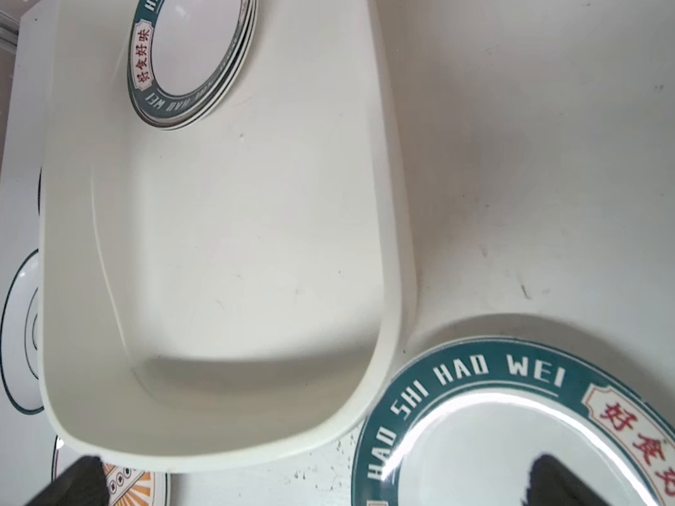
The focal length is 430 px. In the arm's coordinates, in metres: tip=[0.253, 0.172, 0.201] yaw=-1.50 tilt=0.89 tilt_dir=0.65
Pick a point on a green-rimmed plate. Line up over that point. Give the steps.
Green-rimmed plate: pixel (489, 403)
Where the gripper would land: (490, 394)
Offset right in the picture ≈ -0.001 m
Offset up in the picture ≈ -0.005 m
Picture right, in the arm's axes = (cos(yaw), sin(yaw)) = (cos(-1.50), sin(-1.50)) = (0.071, -0.997)
Picture up, in the arm's axes = (-sin(yaw), cos(yaw)) = (0.997, 0.071)
Move = offset right · picture right + offset up · picture up = -0.001 · (0.071, -0.997) + (-0.005) · (0.997, 0.071) = (-0.005, 0.001) m
Goal = tip + move = (0.253, 0.172) + (-0.005, 0.001) = (0.248, 0.173) m
Length of the move = √((-0.005)² + 0.001²) = 0.005 m
Lined up before moving (within 0.02 m)? 0.005 < 0.02, so yes
